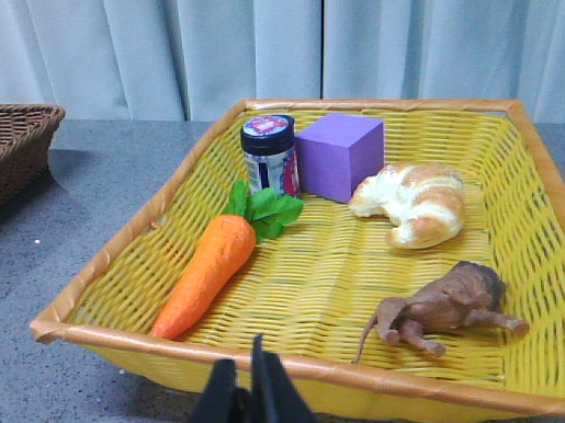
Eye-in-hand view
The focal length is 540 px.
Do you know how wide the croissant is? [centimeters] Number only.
9.8
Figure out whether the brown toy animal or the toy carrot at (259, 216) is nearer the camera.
brown toy animal
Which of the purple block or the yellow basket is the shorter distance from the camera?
yellow basket
